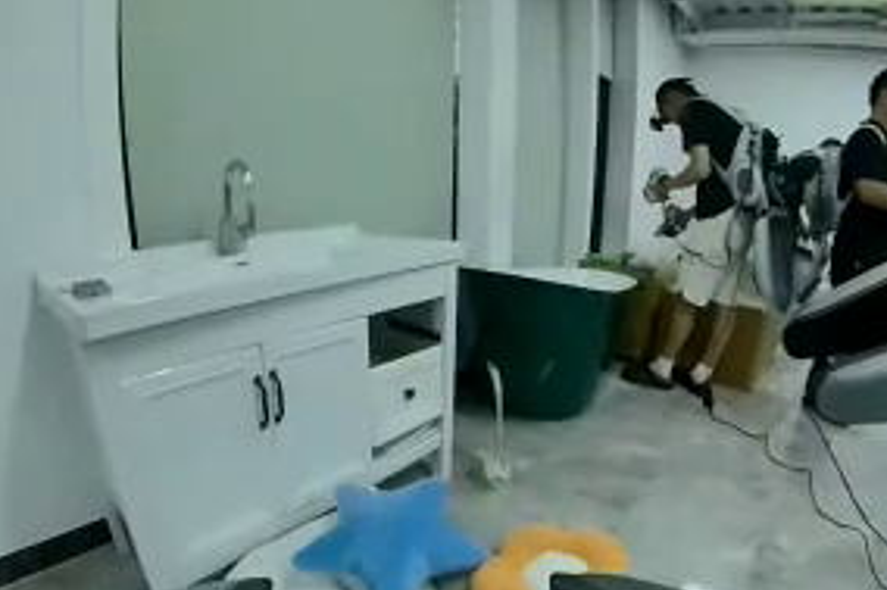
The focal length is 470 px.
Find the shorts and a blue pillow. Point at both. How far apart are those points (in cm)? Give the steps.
Shorts: pixel (710, 245), depth ≈ 173.5 cm
Blue pillow: pixel (391, 544), depth ≈ 82.0 cm
Offset across the image ≈ 143.9 cm
Depth offset = 173.5 - 82.0 = 91.5 cm
Distance = √(offset across the image² + depth offset²) = √(143.9² + 91.5²) = 170.5 cm
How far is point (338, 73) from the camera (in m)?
1.526
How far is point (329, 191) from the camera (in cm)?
162.9
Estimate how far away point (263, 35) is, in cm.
128.3
